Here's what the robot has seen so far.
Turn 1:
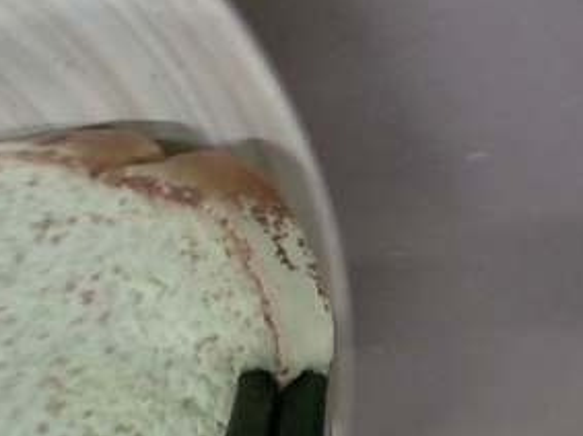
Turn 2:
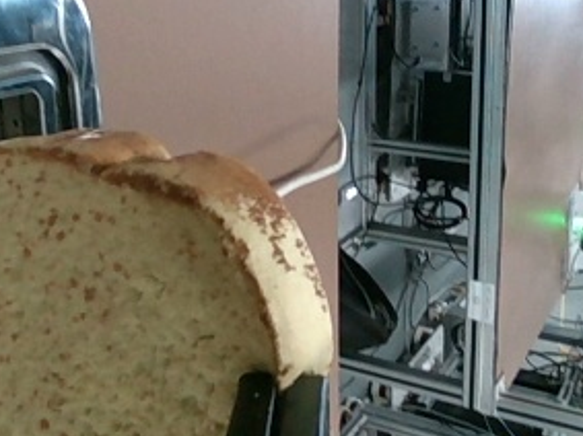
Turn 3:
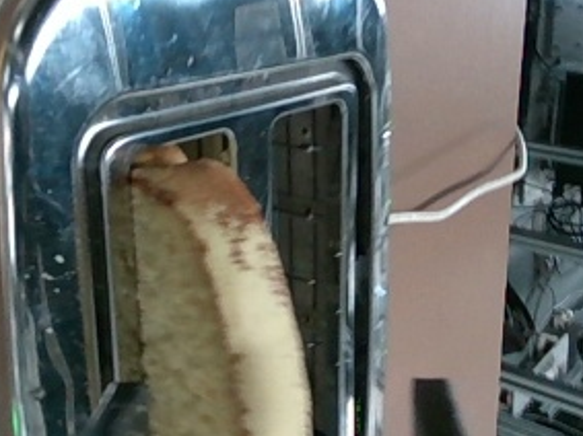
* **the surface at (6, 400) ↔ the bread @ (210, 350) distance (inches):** 1.9
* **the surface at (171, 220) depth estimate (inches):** 7.2
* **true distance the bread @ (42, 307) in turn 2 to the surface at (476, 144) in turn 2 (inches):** 51.5
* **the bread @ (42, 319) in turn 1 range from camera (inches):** 7.1
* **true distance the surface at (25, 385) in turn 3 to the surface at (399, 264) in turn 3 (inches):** 19.9
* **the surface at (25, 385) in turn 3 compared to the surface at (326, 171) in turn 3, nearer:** surface at (25, 385) in turn 3
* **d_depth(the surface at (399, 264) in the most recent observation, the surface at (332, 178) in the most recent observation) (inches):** 15.8
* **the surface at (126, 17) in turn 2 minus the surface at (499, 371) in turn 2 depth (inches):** -41.6
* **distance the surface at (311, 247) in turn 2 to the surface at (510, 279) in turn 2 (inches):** 33.8
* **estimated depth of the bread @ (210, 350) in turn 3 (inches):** 7.2
